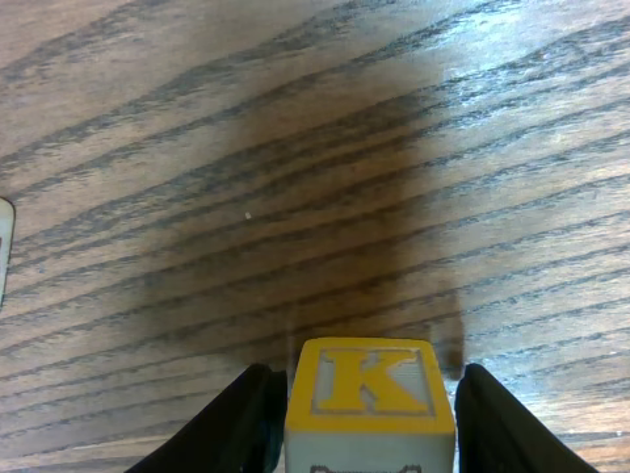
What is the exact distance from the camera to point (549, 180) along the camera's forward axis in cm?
8.3

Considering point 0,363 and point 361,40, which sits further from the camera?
point 0,363

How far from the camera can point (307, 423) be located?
0.072 m

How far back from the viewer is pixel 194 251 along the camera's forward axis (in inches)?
3.84

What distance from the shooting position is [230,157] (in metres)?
0.090

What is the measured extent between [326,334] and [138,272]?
4.5 cm

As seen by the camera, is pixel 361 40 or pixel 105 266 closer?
pixel 361 40

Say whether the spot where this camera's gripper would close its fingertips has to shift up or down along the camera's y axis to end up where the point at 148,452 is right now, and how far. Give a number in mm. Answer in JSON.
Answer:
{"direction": "down", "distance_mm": 23}

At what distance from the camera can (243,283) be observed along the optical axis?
9.8 centimetres

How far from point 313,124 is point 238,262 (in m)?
0.034

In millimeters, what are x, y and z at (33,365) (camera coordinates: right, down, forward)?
(-69, 32, 112)

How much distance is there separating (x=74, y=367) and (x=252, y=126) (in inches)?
2.96

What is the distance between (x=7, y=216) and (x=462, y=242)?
9.8 cm

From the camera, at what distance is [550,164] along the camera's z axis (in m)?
0.083

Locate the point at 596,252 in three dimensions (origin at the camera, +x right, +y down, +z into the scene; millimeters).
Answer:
(61, 4, 86)

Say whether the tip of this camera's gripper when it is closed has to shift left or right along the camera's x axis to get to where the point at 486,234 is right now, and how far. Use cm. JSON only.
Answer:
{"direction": "right", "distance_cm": 2.8}

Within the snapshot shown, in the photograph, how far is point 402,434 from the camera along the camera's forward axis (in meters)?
0.070

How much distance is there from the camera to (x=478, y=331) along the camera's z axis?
9.5 centimetres

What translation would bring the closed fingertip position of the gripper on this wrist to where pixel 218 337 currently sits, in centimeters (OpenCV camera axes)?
(-3.1, -1.0, 0.8)

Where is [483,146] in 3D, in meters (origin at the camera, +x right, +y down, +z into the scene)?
(0.034, -0.018, 0.083)

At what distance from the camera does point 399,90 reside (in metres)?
0.082

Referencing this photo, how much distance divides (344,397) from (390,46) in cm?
6.6

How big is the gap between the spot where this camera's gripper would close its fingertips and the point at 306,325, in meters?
0.017

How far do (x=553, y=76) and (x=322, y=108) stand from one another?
0.148 feet

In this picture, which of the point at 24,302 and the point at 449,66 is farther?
the point at 24,302
